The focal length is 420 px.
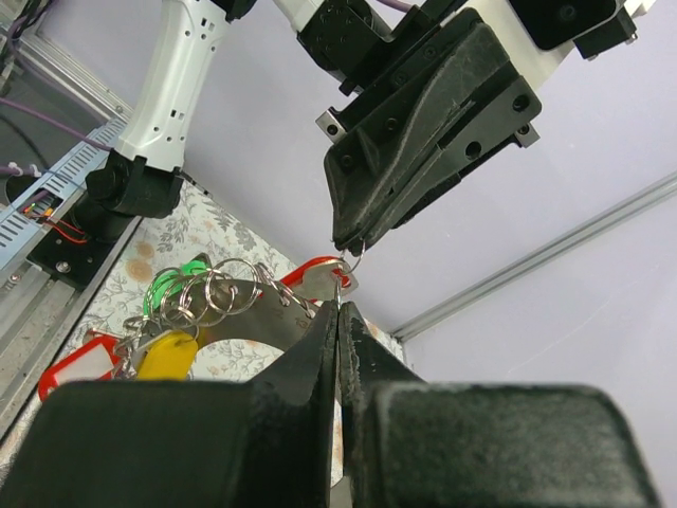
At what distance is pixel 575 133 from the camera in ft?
2.598

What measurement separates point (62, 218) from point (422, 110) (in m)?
0.511

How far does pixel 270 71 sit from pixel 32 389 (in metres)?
0.582

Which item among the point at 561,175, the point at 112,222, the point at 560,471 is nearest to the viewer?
the point at 560,471

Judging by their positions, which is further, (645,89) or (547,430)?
(645,89)

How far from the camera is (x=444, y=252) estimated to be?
3.201 ft

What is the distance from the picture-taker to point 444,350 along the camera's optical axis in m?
1.027

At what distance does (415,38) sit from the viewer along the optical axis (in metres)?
0.283

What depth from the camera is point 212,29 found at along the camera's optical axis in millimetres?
456

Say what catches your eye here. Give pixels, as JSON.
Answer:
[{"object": "red-tagged key", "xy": [317, 278]}]

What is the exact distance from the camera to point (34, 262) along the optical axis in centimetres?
46.9

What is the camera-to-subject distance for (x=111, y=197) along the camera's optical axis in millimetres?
473

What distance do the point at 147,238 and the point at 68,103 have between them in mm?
279

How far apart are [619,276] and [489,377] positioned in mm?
334

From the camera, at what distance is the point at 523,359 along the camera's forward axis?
0.868 meters

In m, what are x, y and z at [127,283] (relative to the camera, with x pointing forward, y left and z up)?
(0.553, 0.288, -0.033)

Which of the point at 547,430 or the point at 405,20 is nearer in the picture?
the point at 547,430

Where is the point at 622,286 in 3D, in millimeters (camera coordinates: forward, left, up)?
(810, -554, -54)
